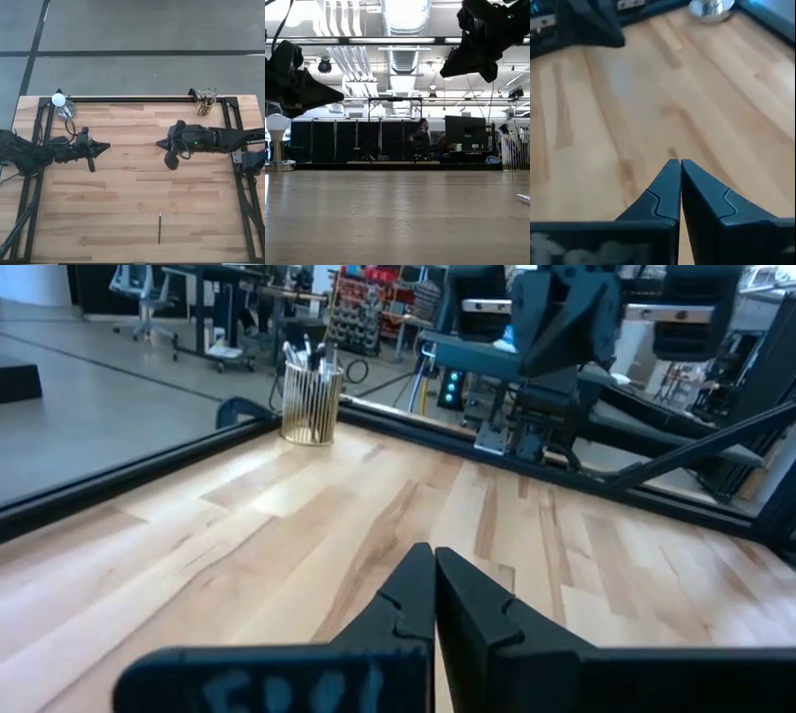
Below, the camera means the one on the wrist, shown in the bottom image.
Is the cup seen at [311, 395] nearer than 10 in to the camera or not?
no
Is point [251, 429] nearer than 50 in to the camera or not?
yes
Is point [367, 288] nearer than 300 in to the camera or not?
yes
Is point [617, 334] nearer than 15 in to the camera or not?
yes
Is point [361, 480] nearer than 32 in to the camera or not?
yes
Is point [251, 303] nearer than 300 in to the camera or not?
yes
